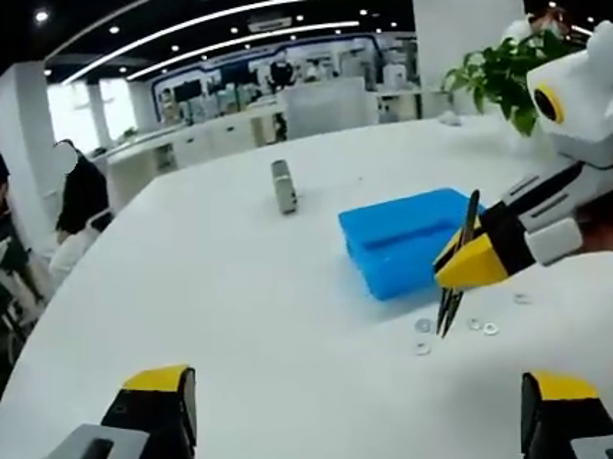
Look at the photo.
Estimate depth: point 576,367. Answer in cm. about 15.8 cm
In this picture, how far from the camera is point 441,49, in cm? about 267.4 cm
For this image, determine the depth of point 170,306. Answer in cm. about 36.8 cm
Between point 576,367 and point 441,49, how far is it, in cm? about 350.8 cm
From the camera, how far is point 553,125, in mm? about 136 mm
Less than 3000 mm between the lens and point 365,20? nope
